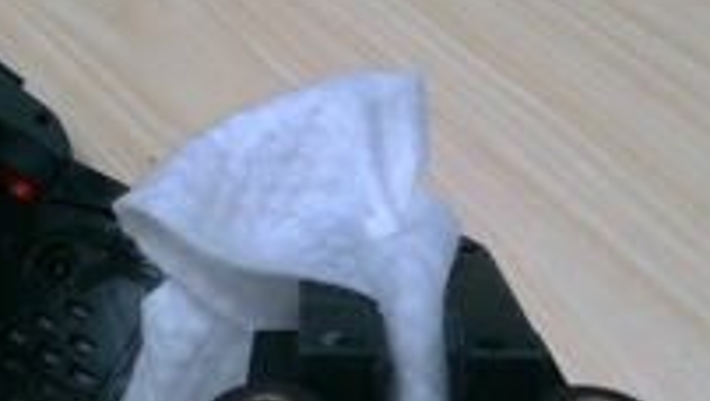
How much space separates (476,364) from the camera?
73 millimetres

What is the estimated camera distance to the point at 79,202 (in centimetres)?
14.8

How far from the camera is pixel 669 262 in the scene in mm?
190

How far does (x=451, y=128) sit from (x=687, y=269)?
70mm

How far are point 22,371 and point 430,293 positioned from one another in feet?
0.267

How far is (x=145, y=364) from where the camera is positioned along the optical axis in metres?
0.095

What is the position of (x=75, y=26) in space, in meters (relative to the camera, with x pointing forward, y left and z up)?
(0.231, 0.086, 0.053)

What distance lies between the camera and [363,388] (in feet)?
0.244

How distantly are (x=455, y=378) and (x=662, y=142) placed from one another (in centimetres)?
16.0

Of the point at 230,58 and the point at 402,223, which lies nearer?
the point at 402,223

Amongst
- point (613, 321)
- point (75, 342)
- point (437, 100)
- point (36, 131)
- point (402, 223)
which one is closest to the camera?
point (402, 223)

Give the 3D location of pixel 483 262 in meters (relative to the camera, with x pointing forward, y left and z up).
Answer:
(0.094, -0.015, -0.008)

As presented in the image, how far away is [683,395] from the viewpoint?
16.7 cm

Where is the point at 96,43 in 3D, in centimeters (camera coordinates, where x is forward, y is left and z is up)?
(22.7, 7.8, 4.7)

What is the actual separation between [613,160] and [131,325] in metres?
0.140

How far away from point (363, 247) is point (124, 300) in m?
0.057

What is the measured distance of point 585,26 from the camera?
24.7 cm

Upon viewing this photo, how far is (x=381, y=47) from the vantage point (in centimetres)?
23.4

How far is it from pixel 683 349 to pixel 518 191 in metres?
0.055

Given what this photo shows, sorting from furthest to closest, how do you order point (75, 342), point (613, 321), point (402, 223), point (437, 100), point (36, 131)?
point (437, 100), point (613, 321), point (36, 131), point (75, 342), point (402, 223)

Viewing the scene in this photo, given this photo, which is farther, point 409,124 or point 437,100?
point 437,100

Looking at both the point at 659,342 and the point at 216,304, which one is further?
the point at 659,342

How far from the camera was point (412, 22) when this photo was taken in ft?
0.799
